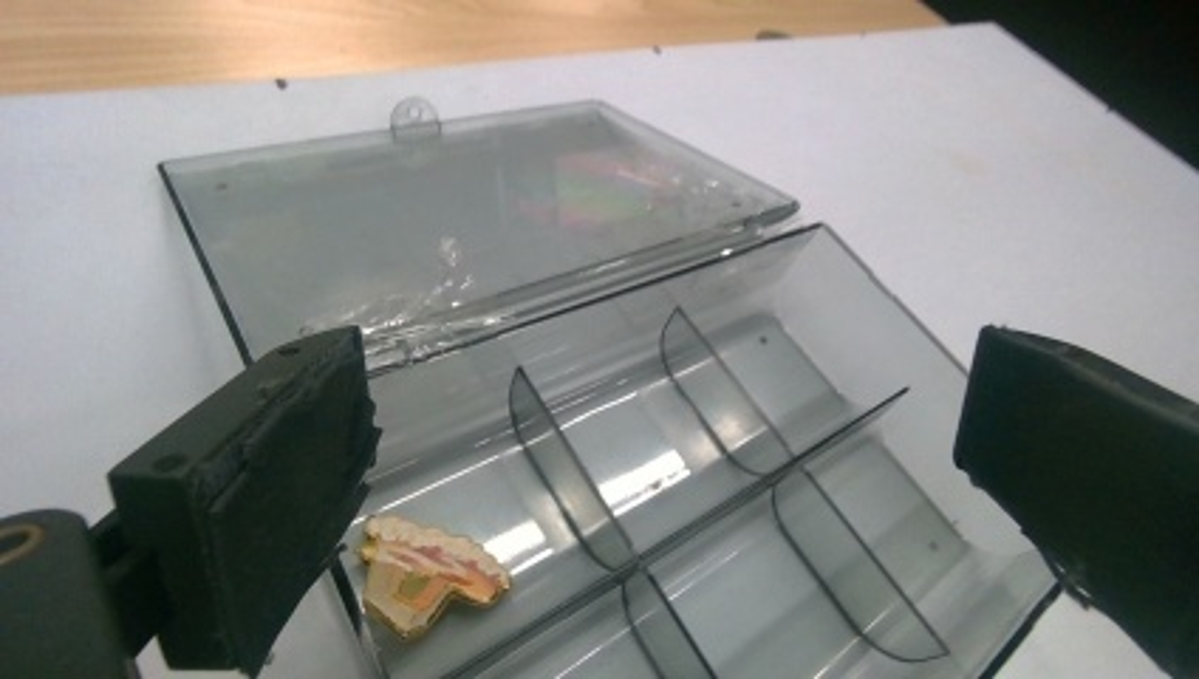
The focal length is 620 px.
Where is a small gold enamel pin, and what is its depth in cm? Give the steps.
Pixel: (434, 567)
Edge pixels: (412, 637), (444, 532)
Size in the image = sqrt((444 - 412)^2 + (637 - 532)^2) = 110 px
Physical size ≈ 2.5 cm
Distance from the camera = focal length * physical size / size in the image = 620 * 2.5 / 110 = 14.1 cm
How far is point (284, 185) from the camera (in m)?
0.214
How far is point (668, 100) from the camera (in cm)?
32.6
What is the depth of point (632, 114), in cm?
30.9
